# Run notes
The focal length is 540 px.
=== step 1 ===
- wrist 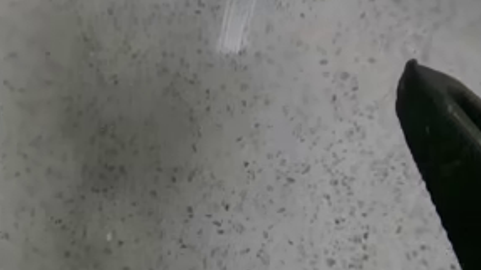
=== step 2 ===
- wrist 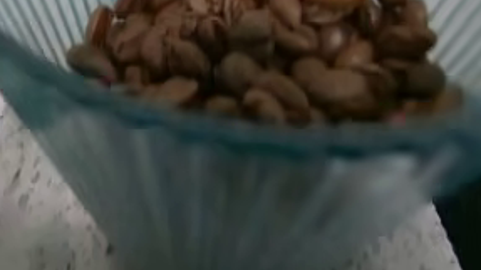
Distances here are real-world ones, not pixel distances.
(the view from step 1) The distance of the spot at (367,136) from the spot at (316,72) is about 0.046 m.
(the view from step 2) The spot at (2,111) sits 0.160 m from the camera.
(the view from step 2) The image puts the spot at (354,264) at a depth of 0.149 m.
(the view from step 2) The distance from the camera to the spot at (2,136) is 0.157 m.
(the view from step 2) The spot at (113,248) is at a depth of 0.143 m.
